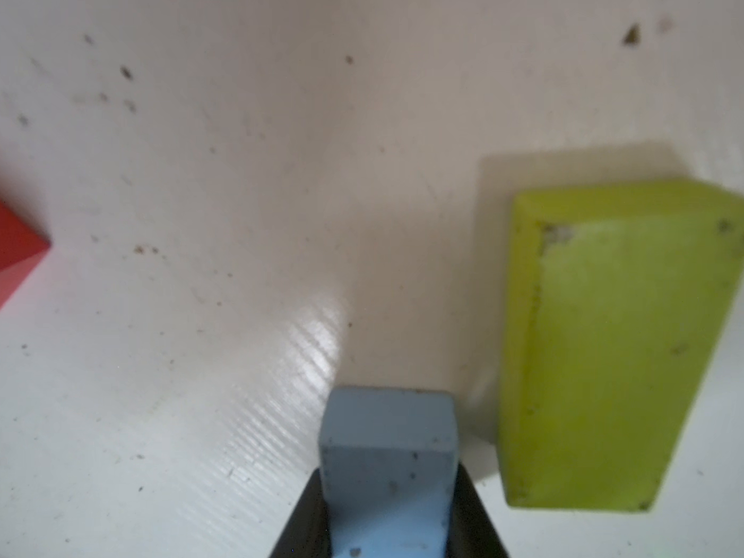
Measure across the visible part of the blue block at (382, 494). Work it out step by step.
Real size ≈ 2.9 cm
Edges: (322, 490), (451, 499)
Apparent size = √((451 − 322)² + (499 − 490)²) = 129 px
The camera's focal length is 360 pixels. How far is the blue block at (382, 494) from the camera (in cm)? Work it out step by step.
Distance from the camera = focal length × real size / apparent size = 360 × 2.9 / 129 = 8.1 cm
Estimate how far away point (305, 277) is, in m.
0.075
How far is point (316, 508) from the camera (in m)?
0.080
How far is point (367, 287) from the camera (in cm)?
7.5
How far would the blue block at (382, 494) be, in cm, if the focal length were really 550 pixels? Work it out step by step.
Distance from the camera = focal length × real size / apparent size = 550 × 2.9 / 129 = 12.4 cm
